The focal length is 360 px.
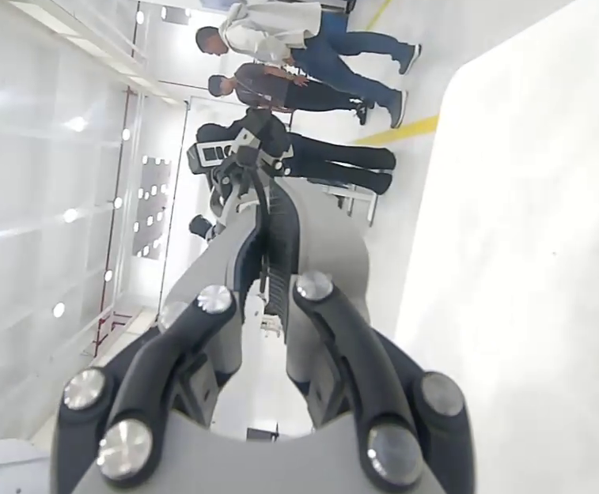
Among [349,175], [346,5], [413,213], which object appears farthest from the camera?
[346,5]

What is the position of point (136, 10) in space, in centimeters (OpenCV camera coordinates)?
(-368.3, -535.3, 693.0)

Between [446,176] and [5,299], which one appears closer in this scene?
[446,176]

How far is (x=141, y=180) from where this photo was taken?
827.0cm

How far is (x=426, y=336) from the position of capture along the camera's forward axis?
1.913 ft

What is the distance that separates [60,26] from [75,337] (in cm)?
699.0

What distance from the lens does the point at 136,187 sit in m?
8.311

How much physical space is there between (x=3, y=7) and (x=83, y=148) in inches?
118.06

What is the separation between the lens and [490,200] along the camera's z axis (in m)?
0.466

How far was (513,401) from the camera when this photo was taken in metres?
0.402

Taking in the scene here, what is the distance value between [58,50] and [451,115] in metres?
8.778

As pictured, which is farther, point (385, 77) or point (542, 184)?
point (385, 77)

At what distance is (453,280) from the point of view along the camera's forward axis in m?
0.528

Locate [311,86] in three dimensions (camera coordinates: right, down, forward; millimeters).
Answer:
(107, -1643, 3398)

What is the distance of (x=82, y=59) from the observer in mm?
6929

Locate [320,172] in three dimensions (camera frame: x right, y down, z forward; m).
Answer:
(0.155, -0.627, 2.841)

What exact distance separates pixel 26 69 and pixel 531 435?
28.164ft

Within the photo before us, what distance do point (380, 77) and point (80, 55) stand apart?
7.102 metres

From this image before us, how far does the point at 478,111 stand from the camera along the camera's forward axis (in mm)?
512

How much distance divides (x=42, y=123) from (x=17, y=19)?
1.923 metres

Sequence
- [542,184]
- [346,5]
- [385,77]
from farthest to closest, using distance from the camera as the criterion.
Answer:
[346,5] > [385,77] > [542,184]

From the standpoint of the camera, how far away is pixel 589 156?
1.120ft

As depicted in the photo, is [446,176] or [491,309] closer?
[491,309]
